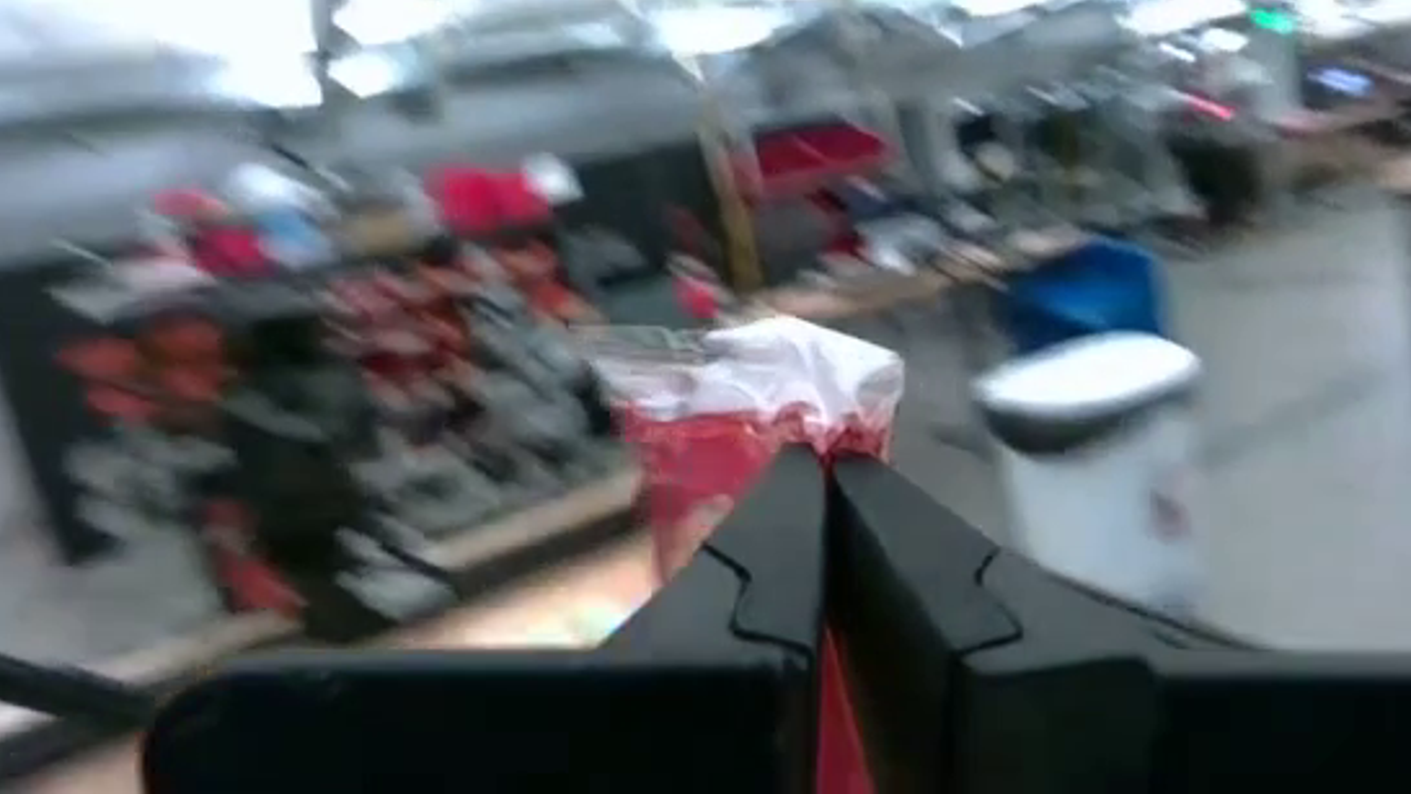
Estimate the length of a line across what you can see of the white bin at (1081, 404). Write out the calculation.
True span ≈ 40.5 cm
Edges: (999, 475), (1196, 472)
Span in the image = √((1196 - 999)² + (475 - 472)²) = 197 px
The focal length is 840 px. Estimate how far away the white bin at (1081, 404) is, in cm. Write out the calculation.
Distance from the camera = focal length · true span / span in the image = 840 · 40.5 / 197 = 172.7 cm
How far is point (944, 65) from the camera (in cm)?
527.1
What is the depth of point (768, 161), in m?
5.147
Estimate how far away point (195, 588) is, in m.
2.415
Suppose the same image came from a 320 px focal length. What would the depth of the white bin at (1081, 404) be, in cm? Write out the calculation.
Distance from the camera = focal length · true span / span in the image = 320 · 40.5 / 197 = 65.8 cm
